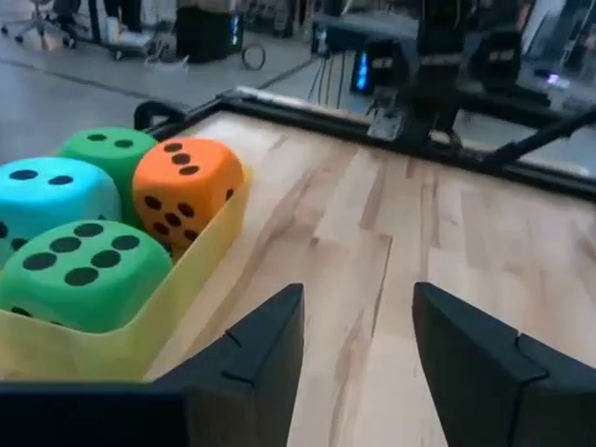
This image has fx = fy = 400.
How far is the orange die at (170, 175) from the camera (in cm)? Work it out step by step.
True size: about 8.7 cm
Endpoints: (145, 154), (215, 213)
Apparent size = sqrt((215 - 145)^2 + (213 - 154)^2) = 92 px
Distance = focal length * true size / apparent size = 400 * 8.7 / 92 = 37.8 cm
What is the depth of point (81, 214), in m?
0.30
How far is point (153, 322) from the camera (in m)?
0.26
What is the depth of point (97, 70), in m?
3.79
